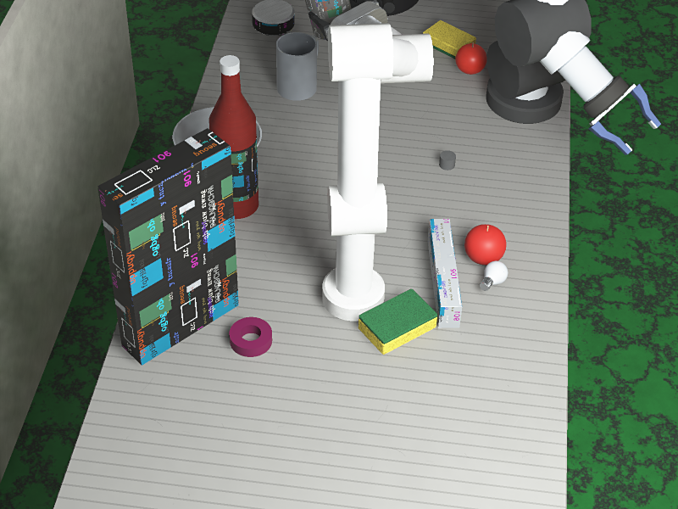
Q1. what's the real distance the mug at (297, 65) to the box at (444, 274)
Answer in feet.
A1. 1.8 feet.

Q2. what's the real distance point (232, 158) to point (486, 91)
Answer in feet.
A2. 1.9 feet.

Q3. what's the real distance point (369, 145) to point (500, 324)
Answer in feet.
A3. 1.3 feet.

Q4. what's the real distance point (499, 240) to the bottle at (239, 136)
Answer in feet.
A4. 1.5 feet.

